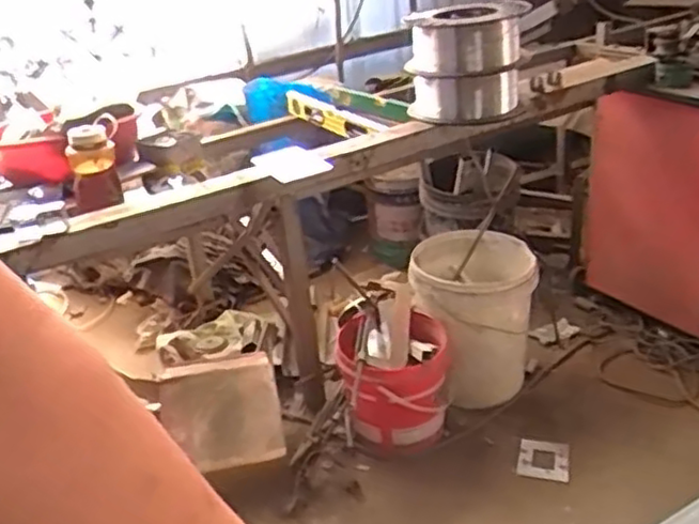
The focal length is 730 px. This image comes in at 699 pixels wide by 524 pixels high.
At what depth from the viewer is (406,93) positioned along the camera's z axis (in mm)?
1893

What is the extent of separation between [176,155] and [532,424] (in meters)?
1.04

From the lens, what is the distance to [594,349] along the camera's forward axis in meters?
1.89

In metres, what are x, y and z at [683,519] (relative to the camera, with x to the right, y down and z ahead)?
(0.208, 0.160, 0.455)

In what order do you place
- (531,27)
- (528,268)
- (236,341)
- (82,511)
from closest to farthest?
(82,511) → (528,268) → (236,341) → (531,27)

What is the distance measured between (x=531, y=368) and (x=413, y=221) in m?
0.64

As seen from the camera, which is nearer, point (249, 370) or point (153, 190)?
point (153, 190)

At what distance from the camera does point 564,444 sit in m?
1.61

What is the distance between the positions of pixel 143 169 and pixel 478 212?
3.005 feet

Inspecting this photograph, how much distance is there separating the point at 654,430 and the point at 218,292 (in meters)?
1.22

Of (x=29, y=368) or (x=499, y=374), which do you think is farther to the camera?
(x=499, y=374)

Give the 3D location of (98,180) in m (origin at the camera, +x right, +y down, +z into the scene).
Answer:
(-0.463, -0.151, 1.348)

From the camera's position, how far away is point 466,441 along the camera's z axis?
1673 mm

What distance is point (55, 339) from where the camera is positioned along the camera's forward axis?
27.0 cm

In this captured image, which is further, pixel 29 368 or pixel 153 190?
pixel 153 190

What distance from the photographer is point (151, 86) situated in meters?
2.45

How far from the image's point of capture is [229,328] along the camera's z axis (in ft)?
6.50

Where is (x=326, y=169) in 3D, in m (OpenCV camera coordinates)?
(-0.044, -0.175, 1.385)

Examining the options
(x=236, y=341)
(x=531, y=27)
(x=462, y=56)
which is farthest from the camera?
(x=531, y=27)

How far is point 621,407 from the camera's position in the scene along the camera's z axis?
68.18 inches

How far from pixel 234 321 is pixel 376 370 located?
23.47 inches

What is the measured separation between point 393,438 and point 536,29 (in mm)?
1321

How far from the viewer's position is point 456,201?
6.729ft
